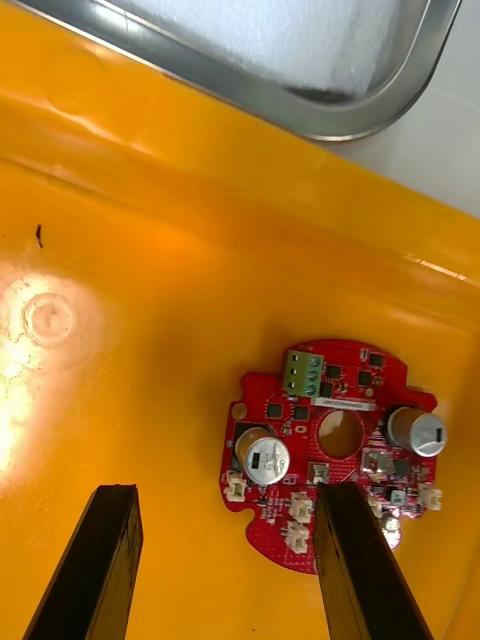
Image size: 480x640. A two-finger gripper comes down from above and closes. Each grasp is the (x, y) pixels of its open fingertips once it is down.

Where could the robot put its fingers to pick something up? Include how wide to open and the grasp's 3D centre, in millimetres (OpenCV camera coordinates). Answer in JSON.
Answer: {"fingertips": [[210, 469], [302, 420]], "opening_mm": 39, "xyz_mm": [10, 50, 145]}

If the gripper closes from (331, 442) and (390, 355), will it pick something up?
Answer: No

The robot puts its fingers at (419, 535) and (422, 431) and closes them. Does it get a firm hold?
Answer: No

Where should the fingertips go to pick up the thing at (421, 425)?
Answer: [[383, 468], [438, 384]]

